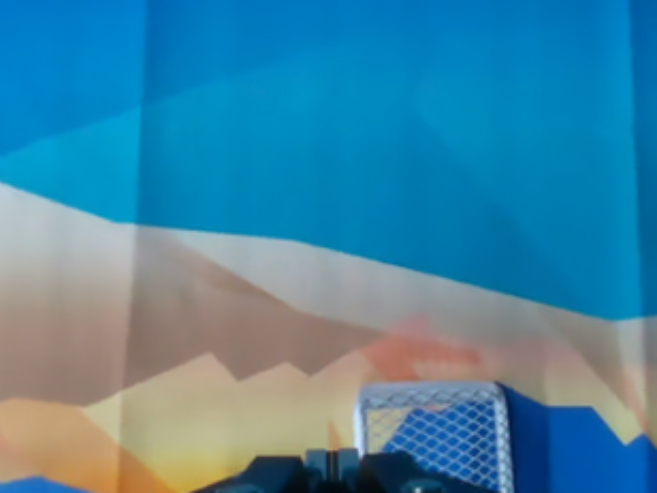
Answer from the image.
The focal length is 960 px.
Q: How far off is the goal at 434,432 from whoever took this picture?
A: 40.3 centimeters
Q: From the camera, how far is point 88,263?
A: 41.4 centimeters
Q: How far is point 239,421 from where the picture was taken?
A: 40.6 centimeters
